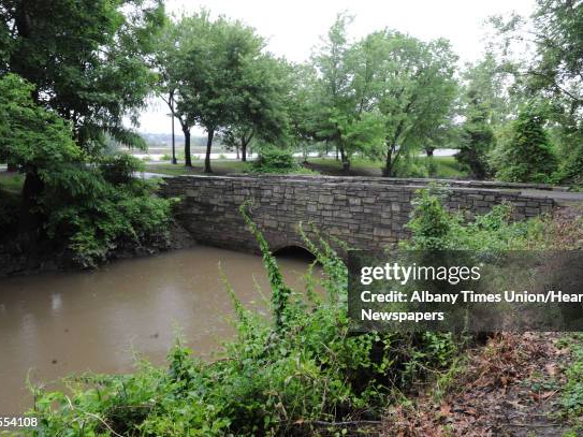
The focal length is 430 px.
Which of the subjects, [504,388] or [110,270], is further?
[110,270]

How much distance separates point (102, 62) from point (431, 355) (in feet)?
36.0

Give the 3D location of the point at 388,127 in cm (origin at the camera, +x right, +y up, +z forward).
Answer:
(456, 431, 2020)

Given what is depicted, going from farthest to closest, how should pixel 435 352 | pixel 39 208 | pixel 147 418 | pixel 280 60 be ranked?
pixel 280 60 → pixel 39 208 → pixel 435 352 → pixel 147 418

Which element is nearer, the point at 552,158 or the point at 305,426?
the point at 305,426

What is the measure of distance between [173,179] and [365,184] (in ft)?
22.8

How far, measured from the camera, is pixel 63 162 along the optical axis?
388 inches

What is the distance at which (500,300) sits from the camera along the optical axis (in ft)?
11.0

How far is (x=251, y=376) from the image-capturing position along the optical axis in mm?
2887

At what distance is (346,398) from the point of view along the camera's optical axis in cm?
295

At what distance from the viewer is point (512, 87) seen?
11.7m

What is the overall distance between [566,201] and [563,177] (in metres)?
4.37

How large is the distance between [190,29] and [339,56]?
256 inches

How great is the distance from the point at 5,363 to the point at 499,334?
6425mm

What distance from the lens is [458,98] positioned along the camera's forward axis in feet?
75.0

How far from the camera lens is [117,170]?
12.0 m

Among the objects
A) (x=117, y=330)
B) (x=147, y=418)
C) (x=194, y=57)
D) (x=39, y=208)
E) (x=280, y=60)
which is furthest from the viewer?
(x=280, y=60)

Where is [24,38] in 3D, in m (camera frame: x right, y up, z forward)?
(-6.00, 4.05, 9.56)

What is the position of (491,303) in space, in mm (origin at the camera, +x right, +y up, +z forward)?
(1590, -675, 3417)

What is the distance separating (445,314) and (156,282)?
8082 mm

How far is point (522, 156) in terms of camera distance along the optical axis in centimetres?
1197

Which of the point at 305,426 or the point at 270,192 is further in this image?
the point at 270,192

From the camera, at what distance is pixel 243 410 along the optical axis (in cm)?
285
